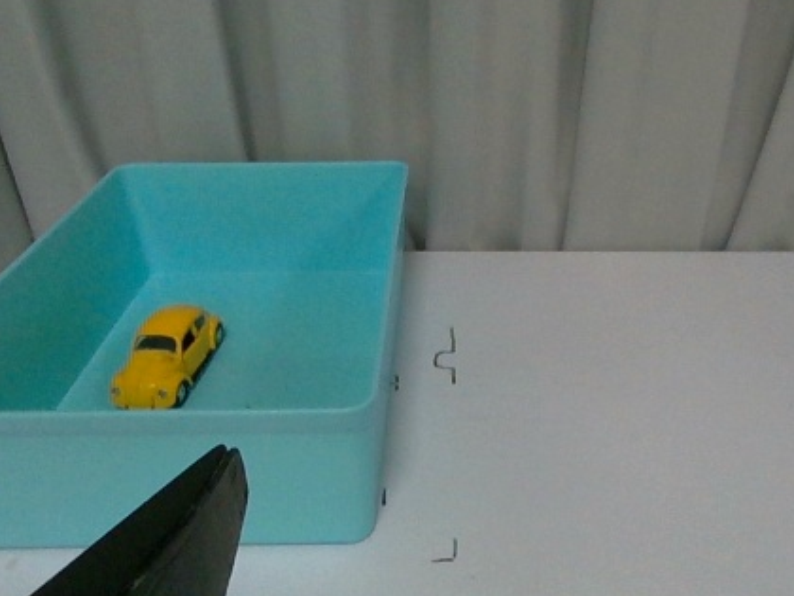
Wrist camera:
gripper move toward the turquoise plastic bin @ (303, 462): Left: 0.089 meters; down: 0.188 meters; forward: 0.202 meters.
